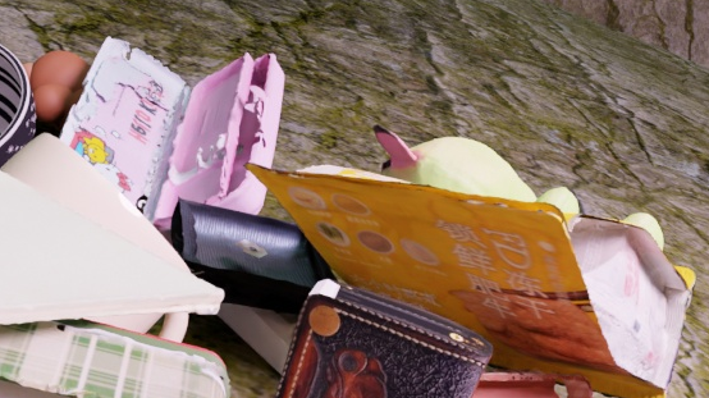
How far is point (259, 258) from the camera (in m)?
0.657
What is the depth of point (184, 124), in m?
0.764
